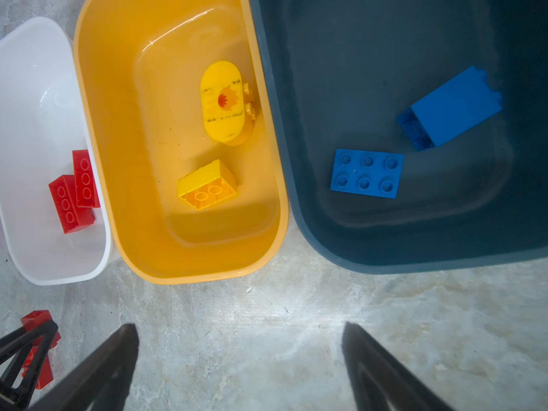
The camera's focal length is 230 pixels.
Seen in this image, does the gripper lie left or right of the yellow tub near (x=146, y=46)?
right

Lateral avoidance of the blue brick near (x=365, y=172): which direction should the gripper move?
left

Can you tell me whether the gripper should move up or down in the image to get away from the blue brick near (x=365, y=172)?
down

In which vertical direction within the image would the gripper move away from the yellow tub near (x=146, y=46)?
down

